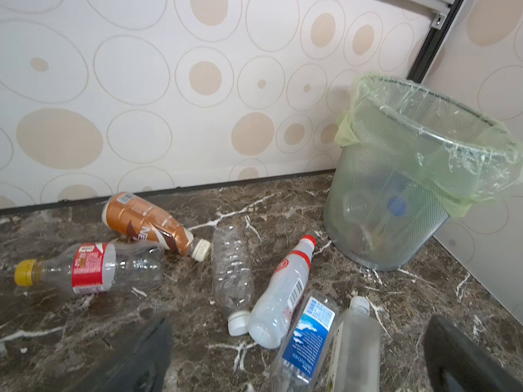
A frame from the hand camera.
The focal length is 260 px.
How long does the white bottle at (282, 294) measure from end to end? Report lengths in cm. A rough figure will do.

I'd say 19 cm.

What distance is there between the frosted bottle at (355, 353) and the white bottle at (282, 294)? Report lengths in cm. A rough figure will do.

approx 12 cm

